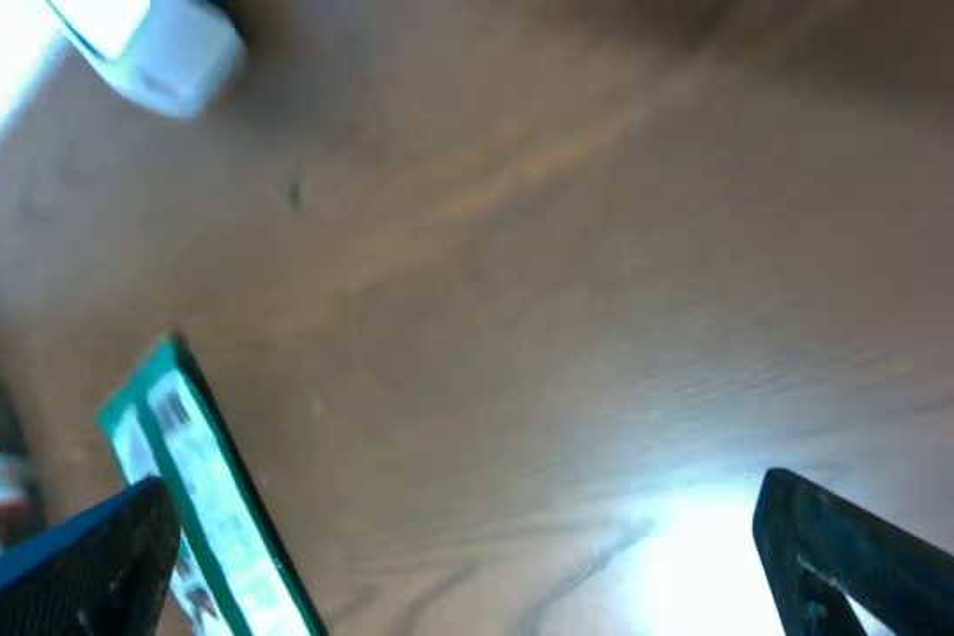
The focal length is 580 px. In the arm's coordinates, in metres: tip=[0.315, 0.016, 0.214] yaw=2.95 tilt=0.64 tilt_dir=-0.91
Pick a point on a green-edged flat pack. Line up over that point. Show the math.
Green-edged flat pack: at (198, 467)
Where the gripper would land: (668, 378)
Offset right in the image ≈ -0.339 m
Offset up in the image ≈ -0.093 m
Image right, in the arm's axes = (cos(yaw), sin(yaw)) = (cos(2.95), sin(2.95)) = (-0.982, 0.190)
Image up, in the arm's axes = (-sin(yaw), cos(yaw)) = (-0.190, -0.982)
Move = offset right × image right + offset up × image up = -0.339 × (-0.982, 0.190) + (-0.093) × (-0.190, -0.982) = (0.351, 0.027) m
Goal = tip + move = (0.315, 0.016) + (0.351, 0.027) = (0.666, 0.043) m
Length of the move = √(0.351² + 0.027²) = 0.352 m
Lined up before moving (within 0.02 m)? 0.352 ≥ 0.02, so no
